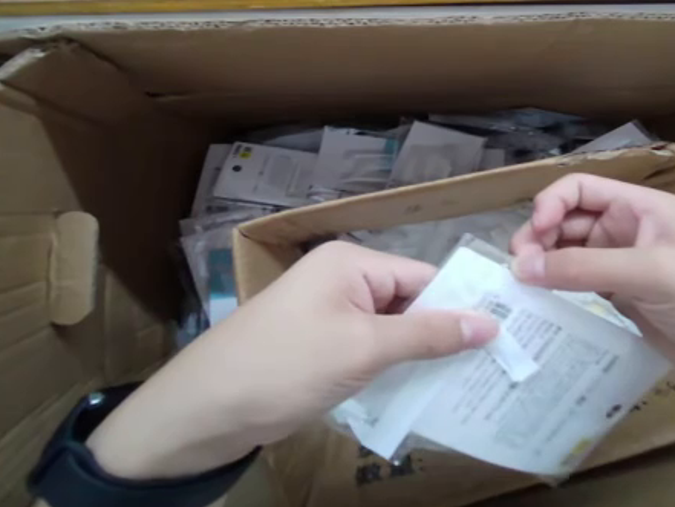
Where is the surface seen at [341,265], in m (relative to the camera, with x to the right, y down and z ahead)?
(0.003, 0.005, 0.188)

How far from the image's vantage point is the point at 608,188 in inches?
7.25

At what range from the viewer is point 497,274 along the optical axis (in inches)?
7.72

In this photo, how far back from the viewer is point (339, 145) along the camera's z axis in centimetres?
54.6

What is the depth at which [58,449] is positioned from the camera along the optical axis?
0.611 feet

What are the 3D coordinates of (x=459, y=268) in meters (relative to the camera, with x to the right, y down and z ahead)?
(0.049, 0.008, 0.196)

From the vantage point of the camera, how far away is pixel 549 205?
0.190 meters

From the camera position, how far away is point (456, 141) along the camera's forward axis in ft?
1.639

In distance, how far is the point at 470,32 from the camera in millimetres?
220

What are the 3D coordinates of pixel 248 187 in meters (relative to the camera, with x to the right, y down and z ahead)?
(-0.098, -0.099, 0.557)

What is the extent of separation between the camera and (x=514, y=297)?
0.648ft

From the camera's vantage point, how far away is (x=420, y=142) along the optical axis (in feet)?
1.646
